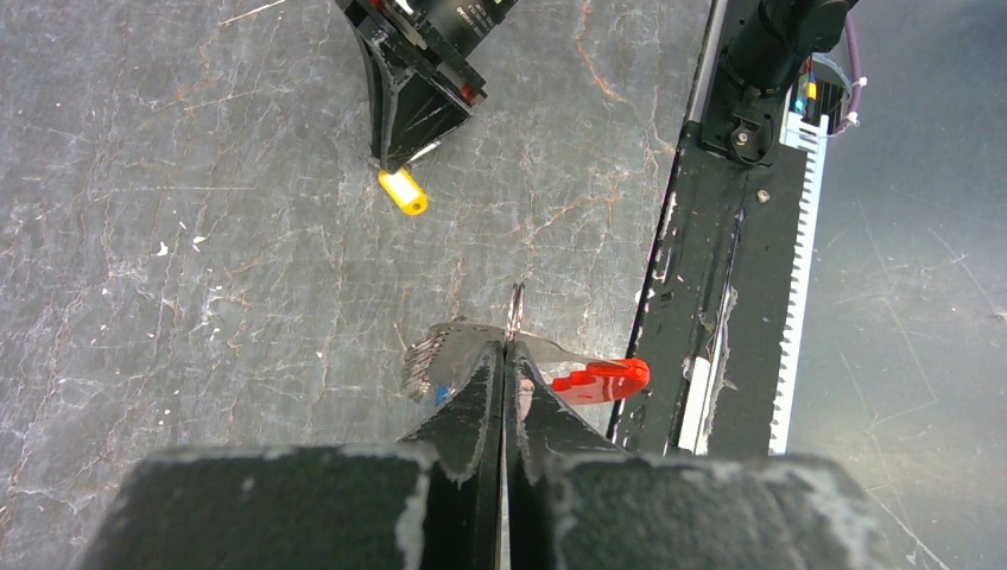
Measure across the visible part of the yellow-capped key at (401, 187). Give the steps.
True size: about 3.7 cm
Endpoints: (391, 174), (421, 212)
Size in pixels = sqrt((421 - 391)^2 + (212 - 174)^2) = 48 px
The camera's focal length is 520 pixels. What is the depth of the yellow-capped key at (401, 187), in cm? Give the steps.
Distance from the camera = focal length * true size / size in pixels = 520 * 3.7 / 48 = 40.1 cm
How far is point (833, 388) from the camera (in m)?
0.393
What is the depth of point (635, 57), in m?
0.476
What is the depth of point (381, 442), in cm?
34.9
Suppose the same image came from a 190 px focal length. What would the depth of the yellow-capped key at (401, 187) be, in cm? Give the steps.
Distance from the camera = focal length * true size / size in pixels = 190 * 3.7 / 48 = 14.6 cm
